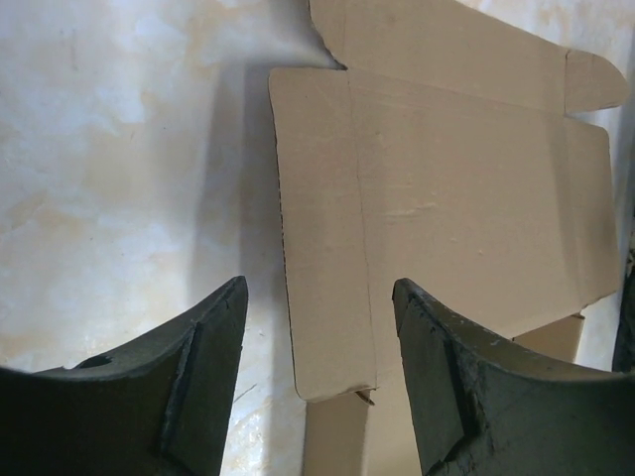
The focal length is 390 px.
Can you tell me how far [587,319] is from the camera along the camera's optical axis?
51.6cm

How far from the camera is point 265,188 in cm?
21.5

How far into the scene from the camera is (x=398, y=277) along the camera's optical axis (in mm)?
225

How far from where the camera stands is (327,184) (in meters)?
0.197

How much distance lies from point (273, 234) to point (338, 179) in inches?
2.03

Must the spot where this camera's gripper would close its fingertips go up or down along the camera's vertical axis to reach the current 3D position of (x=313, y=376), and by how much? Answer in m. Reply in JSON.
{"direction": "down", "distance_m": 0.046}

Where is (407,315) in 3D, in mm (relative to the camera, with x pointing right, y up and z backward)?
(28, -26, -130)

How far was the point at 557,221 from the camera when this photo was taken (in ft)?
1.076

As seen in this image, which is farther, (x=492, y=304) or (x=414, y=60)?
(x=492, y=304)

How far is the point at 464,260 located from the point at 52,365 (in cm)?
23.9

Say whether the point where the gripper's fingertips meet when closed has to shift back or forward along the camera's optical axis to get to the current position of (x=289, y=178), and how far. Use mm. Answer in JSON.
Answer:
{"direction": "forward", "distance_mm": 33}

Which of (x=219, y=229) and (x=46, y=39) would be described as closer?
(x=46, y=39)

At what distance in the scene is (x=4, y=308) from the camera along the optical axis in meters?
0.161

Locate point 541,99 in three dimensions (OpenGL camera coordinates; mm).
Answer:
(193, 122, -338)

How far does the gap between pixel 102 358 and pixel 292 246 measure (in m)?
0.110

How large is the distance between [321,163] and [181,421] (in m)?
0.141

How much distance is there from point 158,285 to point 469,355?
0.162 metres

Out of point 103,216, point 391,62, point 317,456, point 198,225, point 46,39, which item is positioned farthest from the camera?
point 317,456

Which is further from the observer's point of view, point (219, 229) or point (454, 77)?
point (454, 77)

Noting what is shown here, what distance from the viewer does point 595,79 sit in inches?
14.52

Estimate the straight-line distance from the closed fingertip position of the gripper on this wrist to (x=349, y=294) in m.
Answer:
0.055

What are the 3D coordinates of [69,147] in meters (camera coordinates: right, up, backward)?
(-0.106, 0.038, -0.161)

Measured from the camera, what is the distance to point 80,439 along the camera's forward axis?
5.3 cm

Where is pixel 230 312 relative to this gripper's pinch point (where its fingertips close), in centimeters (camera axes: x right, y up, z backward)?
(-3.0, -0.5, 2.6)

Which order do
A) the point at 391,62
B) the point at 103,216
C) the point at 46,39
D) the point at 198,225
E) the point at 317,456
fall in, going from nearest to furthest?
the point at 46,39, the point at 103,216, the point at 198,225, the point at 391,62, the point at 317,456

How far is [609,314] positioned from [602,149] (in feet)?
0.990

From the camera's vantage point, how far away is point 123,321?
0.620ft
